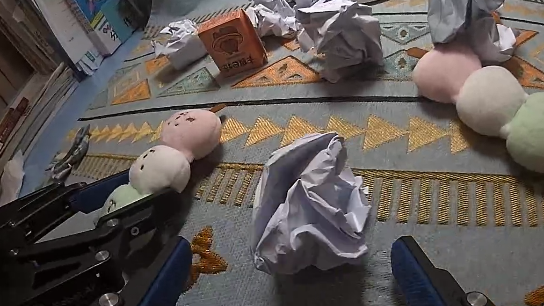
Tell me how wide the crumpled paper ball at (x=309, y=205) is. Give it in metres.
approximately 0.044 metres
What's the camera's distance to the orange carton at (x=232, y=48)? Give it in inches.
approximately 9.1 inches
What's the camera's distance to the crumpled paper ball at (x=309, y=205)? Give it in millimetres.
approximately 103 millimetres
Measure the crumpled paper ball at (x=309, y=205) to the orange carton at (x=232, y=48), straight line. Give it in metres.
approximately 0.180 metres
